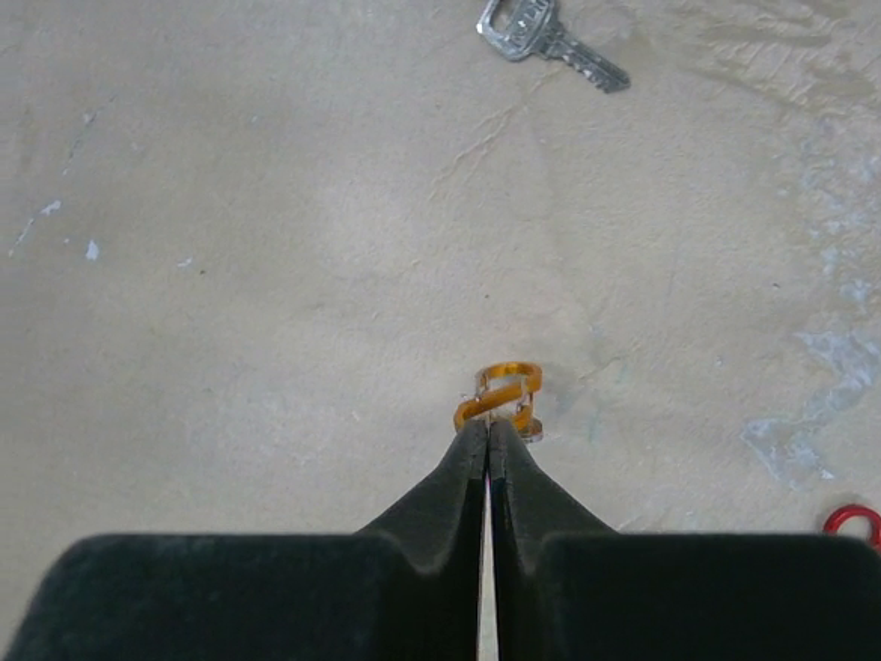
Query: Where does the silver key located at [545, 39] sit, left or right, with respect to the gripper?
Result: Right, no doubt.
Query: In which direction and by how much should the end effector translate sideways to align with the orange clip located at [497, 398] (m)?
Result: 0.003 m right, more or less.
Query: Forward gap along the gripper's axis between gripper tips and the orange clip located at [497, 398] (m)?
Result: 0.031 m more.
